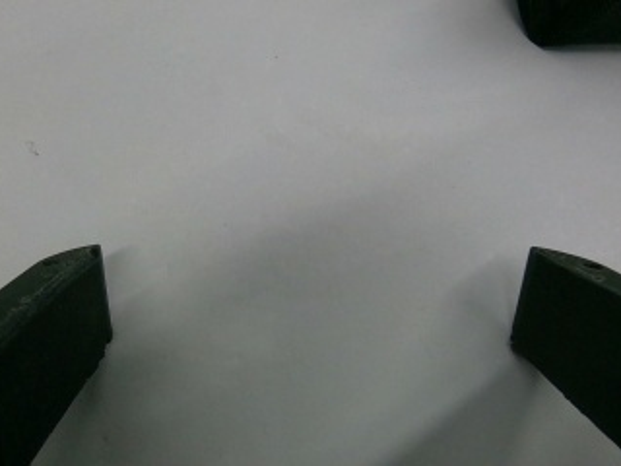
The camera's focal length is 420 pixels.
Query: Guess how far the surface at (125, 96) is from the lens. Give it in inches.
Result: 5.0 in
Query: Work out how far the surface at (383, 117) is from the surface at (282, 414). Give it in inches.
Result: 3.5 in
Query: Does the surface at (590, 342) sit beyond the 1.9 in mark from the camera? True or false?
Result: true
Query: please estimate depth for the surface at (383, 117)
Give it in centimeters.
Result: 13.0 cm
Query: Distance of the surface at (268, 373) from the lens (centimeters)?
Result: 9.6 cm
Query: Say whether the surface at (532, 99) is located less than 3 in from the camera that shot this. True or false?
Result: false
